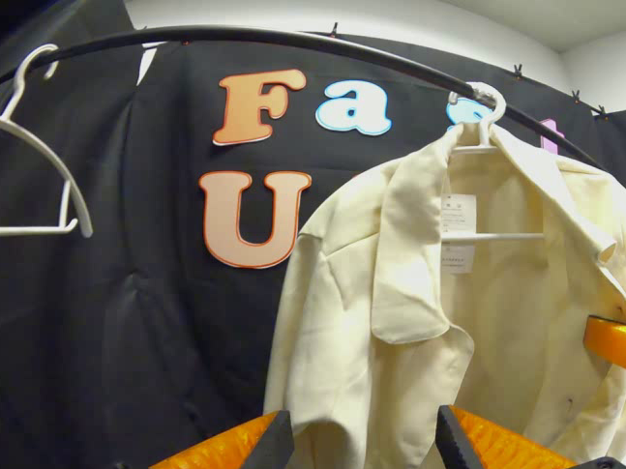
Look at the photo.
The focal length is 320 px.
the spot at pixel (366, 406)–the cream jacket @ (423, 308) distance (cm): 11.9
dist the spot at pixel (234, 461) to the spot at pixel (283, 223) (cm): 78.8
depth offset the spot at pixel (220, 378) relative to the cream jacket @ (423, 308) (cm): 67.1
